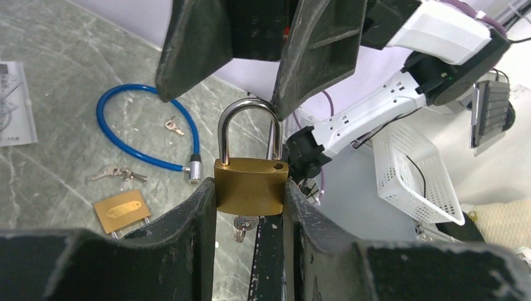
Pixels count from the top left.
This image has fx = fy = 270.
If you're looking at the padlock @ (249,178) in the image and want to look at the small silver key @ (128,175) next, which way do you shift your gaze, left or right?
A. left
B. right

A

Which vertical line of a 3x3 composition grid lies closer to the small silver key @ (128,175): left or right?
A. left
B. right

A

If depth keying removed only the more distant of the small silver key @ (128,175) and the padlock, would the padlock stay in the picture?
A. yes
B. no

A

